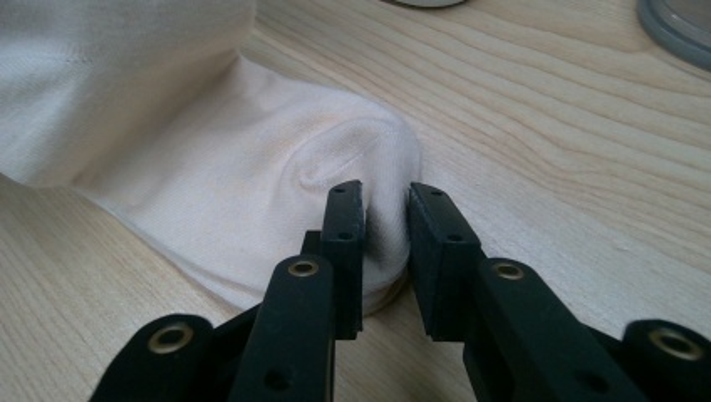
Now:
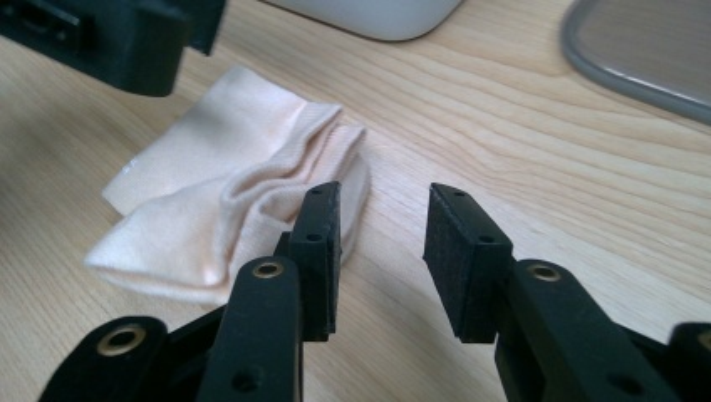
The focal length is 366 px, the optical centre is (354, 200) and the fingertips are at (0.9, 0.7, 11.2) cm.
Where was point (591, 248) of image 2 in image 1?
[694, 273]
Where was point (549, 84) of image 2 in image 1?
[625, 62]
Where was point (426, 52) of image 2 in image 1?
[470, 22]
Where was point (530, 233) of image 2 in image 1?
[613, 252]
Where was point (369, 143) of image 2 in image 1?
[406, 132]
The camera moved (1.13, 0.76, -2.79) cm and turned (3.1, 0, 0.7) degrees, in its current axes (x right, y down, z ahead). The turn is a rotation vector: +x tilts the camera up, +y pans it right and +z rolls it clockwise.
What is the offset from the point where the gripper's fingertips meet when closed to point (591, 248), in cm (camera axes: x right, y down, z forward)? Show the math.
Match in image 1: (694, 273)
Lens distortion: small
Without the rotation = (694, 273) rotated by (-3.1, 0, -0.7) degrees = (699, 290)
Disparity in x = 699 - 591 = 108 px
Pixels from centre = 699 - 354 = 345 px
Depth = (focal length * move right - pixels from centre * move ahead) / disparity = (366 * 1.13 - 345 * (-2.79)) / 108 = (413.58 - (-962.55)) / 108 = 1376.13 / 108 = 12.7 cm
Right of the camera = (x - centre x) * depth / focal length = (591 - 354) * 12.7 / 366 = 8.2 cm
Down from the camera = (y - centre y) * depth / focal length = (248 - 200) * 12.7 / 366 = 1.7 cm
From the fingertips = (right, down, depth) - fingertips = (8.2, 1.7, 12.7) - (0.9, 0.7, 11.2) = (7.3, 1.0, 1.5) cm
Between the fingers? no
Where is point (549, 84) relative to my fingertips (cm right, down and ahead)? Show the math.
Match in image 1: (625, 62)
Lens distortion: small
Without the rotation = (625, 62) rotated by (-3.1, 0, -0.7) degrees = (618, 81)
Disparity in x = 618 - 549 = 69 px
Pixels from centre = 618 - 354 = 264 px
Depth = (focal length * move right - pixels from centre * move ahead) / disparity = (366 * 1.13 - 264 * (-2.79)) / 69 = (413.58 - (-736.56)) / 69 = 1150.14 / 69 = 16.7 cm
Right of the camera = (x - centre x) * depth / focal length = (549 - 354) * 16.7 / 366 = 8.9 cm
Down from the camera = (y - centre y) * depth / focal length = (84 - 200) * 16.7 / 366 = -5.3 cm
From the fingertips = (right, down, depth) - fingertips = (8.9, -5.3, 16.7) - (0.9, 0.7, 11.2) = (8.0, -6.0, 5.5) cm
Between the fingers? no
